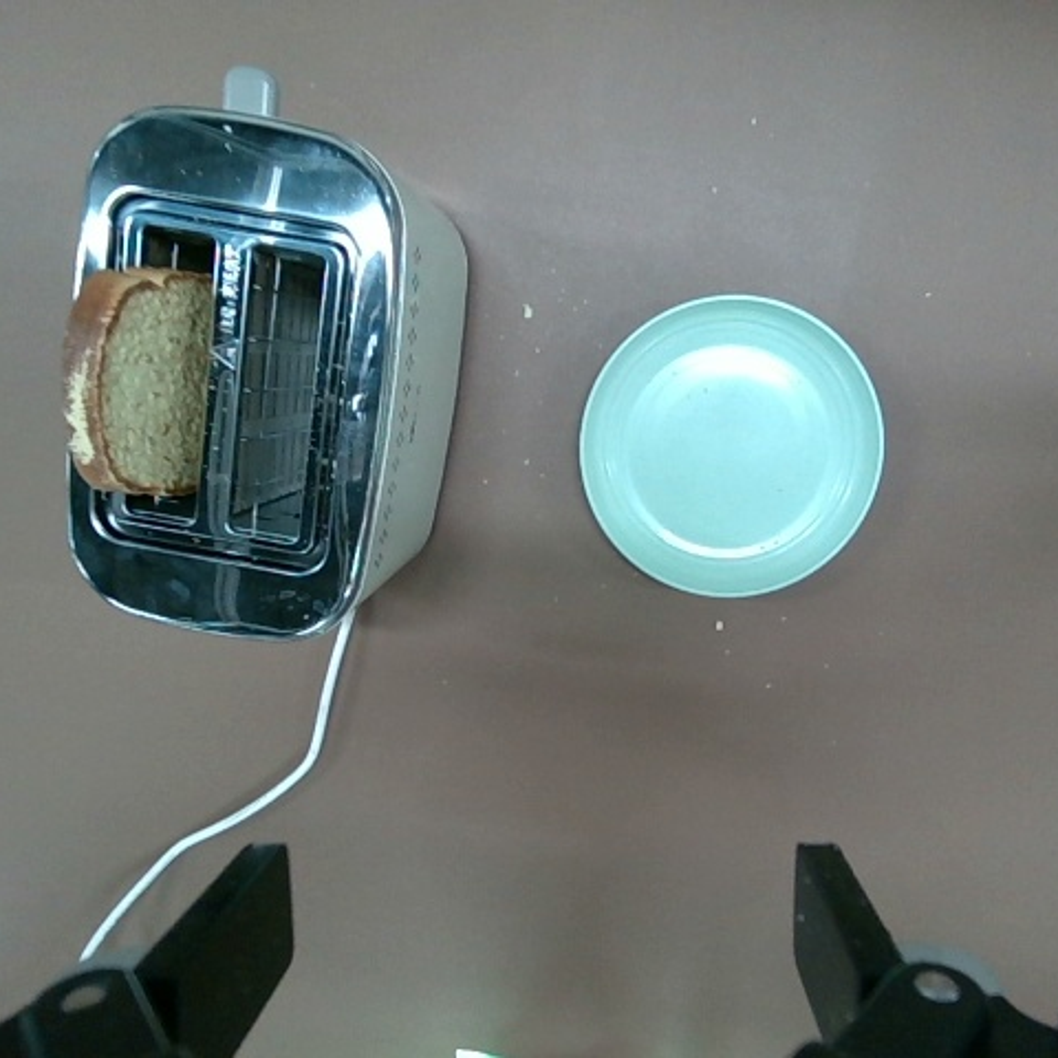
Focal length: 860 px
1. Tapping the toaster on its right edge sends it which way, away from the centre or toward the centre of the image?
away from the centre
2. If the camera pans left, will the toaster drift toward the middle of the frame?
yes
